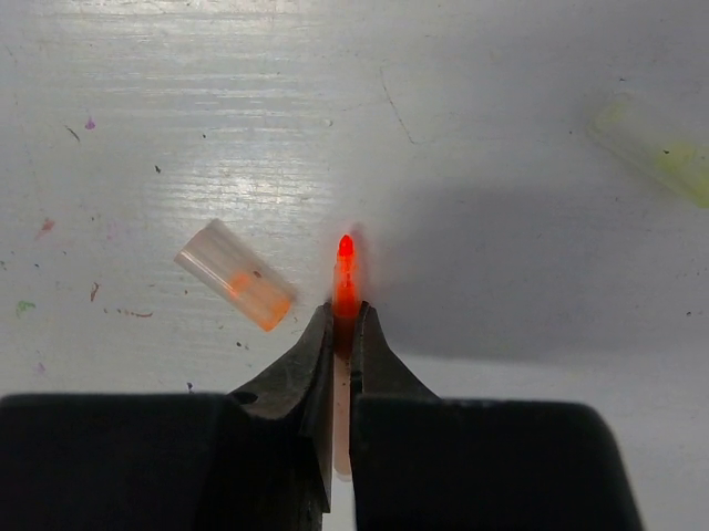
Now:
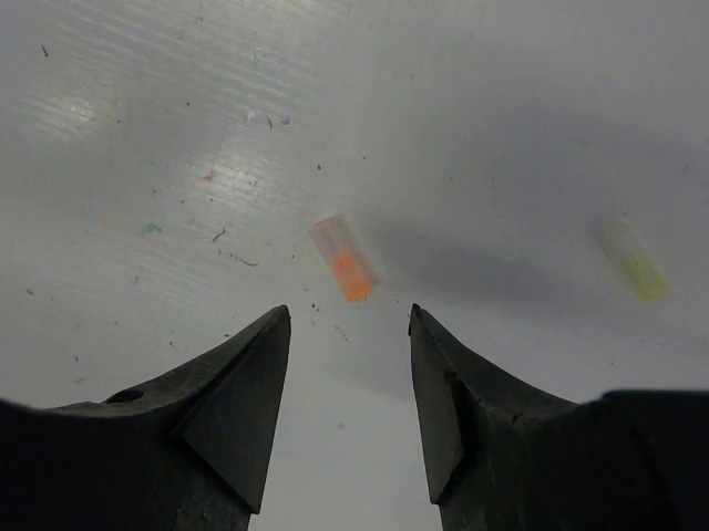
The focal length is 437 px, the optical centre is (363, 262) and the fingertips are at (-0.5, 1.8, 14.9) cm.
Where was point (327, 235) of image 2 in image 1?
[203, 254]
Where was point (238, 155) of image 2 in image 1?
[62, 188]
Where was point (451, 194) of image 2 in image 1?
[341, 142]
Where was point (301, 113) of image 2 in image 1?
[102, 107]
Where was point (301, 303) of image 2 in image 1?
[224, 345]
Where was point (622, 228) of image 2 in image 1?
[623, 103]
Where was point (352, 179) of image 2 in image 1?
[204, 170]
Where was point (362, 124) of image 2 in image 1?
[180, 91]
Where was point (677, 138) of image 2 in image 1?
out of view
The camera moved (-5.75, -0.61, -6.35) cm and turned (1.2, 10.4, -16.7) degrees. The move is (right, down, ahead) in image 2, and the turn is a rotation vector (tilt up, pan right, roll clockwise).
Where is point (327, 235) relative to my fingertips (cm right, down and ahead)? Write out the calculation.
Match in image 1: (203, 254)
Lens distortion: small
Corrected for the turn = (203, 254) rotated by (-1.2, -10.4, 16.7) degrees = (116, 201)
Shift in x = 116 − 327 = -211 px
Pixels from centre = 116 − 363 = -247 px
Depth = (focal length × move right − pixels from centre × move ahead) / shift = (437 × (-5.75) − (-247) × (-6.35)) / (-211) = (-2512.75 − 1568.45) / (-211) = -4081.2 / (-211) = 19.3 cm
Right of the camera = (x − centre x) × depth / focal length = (327 − 363) × 19.3 / 437 = -1.6 cm
Down from the camera = (y − centre y) × depth / focal length = (235 − 262) × 19.3 / 437 = -1.2 cm
From the fingertips = (right, down, depth) − fingertips = (-1.6, -1.2, 19.3) − (-0.5, 1.8, 14.9) = (-1.1, -3.0, 4.4) cm
Between the fingers? no
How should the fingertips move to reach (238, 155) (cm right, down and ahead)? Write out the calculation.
Match in image 1: (62, 188)
Lens distortion: small
Corrected for the turn = (62, 188) rotated by (-1.2, -10.4, 16.7) degrees = (-29, 78)
Shift in x = -29 − 238 = -267 px
Pixels from centre = -29 − 363 = -392 px
Depth = (focal length × move right − pixels from centre × move ahead) / shift = (437 × (-5.75) − (-392) × (-6.35)) / (-267) = (-2512.75 − 2489.2) / (-267) = -5001.95 / (-267) = 18.7 cm
Right of the camera = (x − centre x) × depth / focal length = (238 − 363) × 18.7 / 437 = -5.3 cm
Down from the camera = (y − centre y) × depth / focal length = (155 − 262) × 18.7 / 437 = -4.6 cm
From the fingertips = (right, down, depth) − fingertips = (-5.3, -4.6, 18.7) − (-0.5, 1.8, 14.9) = (-4.8, -6.4, 3.8) cm
Between the fingers? no
